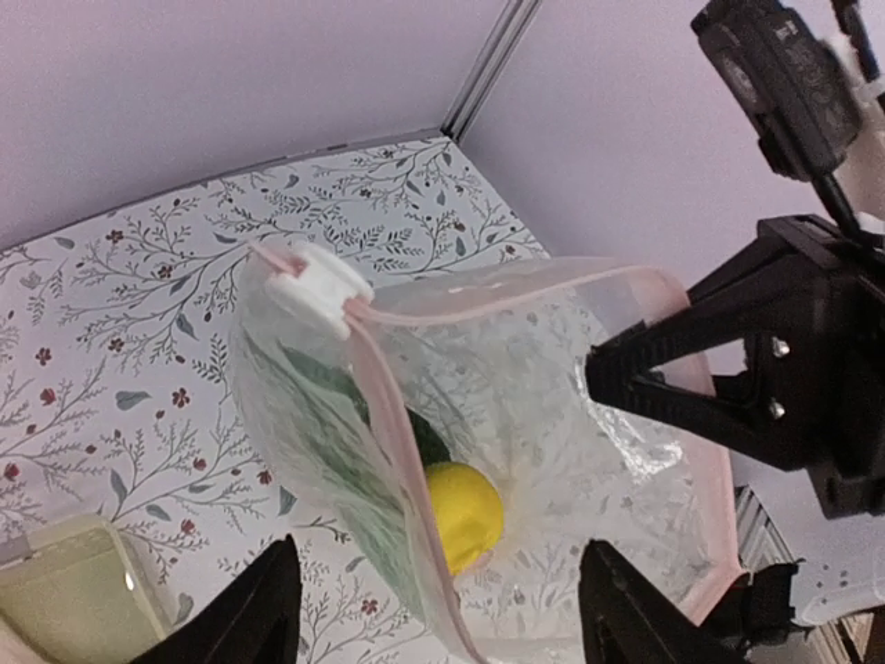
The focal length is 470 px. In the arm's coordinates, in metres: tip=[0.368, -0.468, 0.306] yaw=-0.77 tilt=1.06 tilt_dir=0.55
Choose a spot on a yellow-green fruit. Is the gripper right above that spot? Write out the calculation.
Yellow-green fruit: pixel (468, 508)
Where the gripper would land: (288, 575)
Gap right in the picture ≈ 0.083 m
Gap up in the picture ≈ 0.043 m
Picture right, in the arm's axes = (cos(yaw), sin(yaw)) = (cos(-0.77), sin(-0.77)) = (0.718, -0.696)
Picture up, in the arm's axes = (-sin(yaw), cos(yaw)) = (0.696, 0.718)
Move = gap right · picture right + gap up · picture up = 0.083 · (0.718, -0.696) + 0.043 · (0.696, 0.718) = (0.090, -0.027) m
New position = tip + move = (0.368, -0.468) + (0.090, -0.027) = (0.458, -0.495) m
Distance to move = √(0.090² + (-0.027)²) = 0.094 m
Lined up (within 0.02 m)? 0.094 ≥ 0.02, so no
